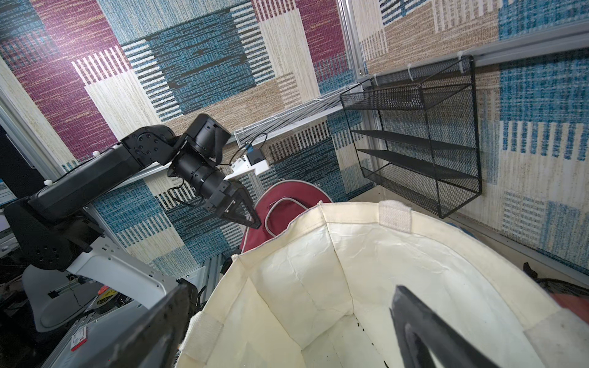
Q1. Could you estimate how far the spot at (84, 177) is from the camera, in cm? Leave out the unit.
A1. 35.9

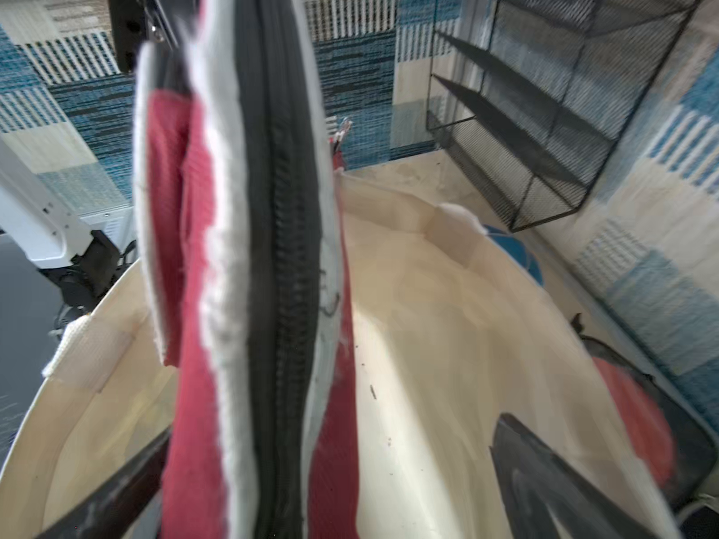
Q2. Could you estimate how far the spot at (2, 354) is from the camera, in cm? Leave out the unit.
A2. 46.3

